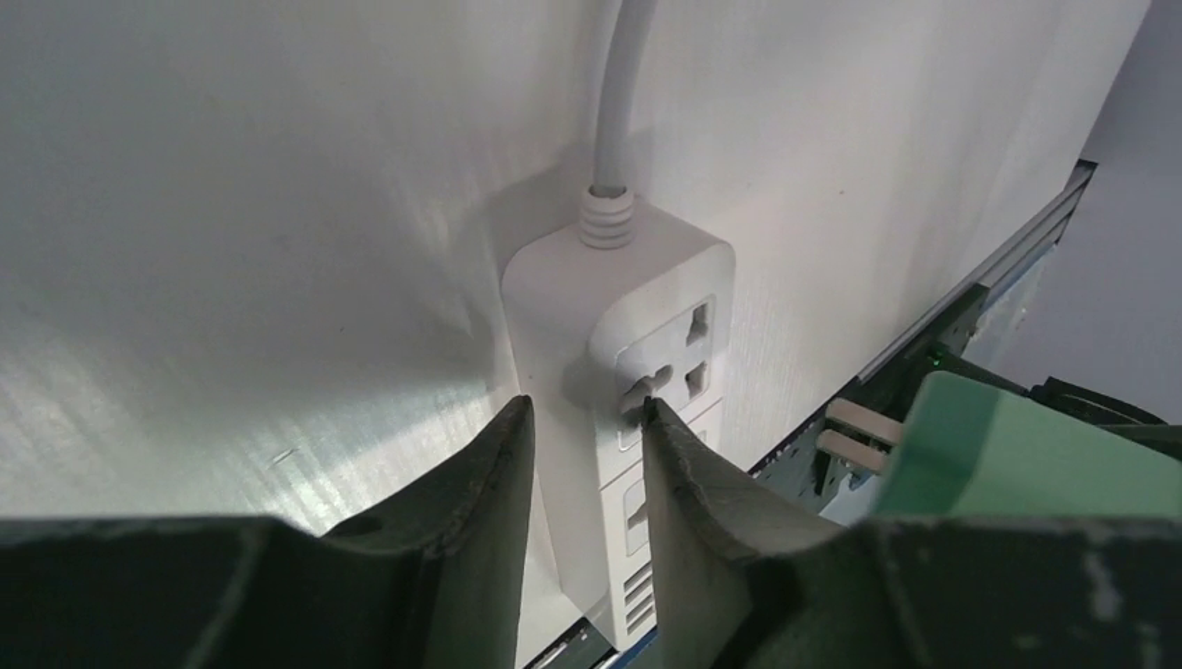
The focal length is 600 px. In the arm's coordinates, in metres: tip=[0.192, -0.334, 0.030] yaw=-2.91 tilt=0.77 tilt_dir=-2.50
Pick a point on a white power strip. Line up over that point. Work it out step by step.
White power strip: at (618, 312)
Where the gripper would land: (587, 408)
Gap right in the picture ≈ 0.001 m
Gap up in the picture ≈ 0.033 m
Picture right, in the arm's axes = (cos(yaw), sin(yaw)) = (cos(-2.91), sin(-2.91)) = (-0.973, -0.230)
Picture up, in the arm's axes = (-sin(yaw), cos(yaw)) = (0.230, -0.973)
Move = gap right * picture right + gap up * picture up = 0.001 * (-0.973, -0.230) + 0.033 * (0.230, -0.973) = (0.007, -0.032) m
New position = tip + move = (0.192, -0.334) + (0.007, -0.032) = (0.199, -0.366) m
Distance to move = sqrt(0.007^2 + (-0.032)^2) = 0.033 m
Lined up before the move (within 0.02 m)? 0.033 >= 0.02, so no
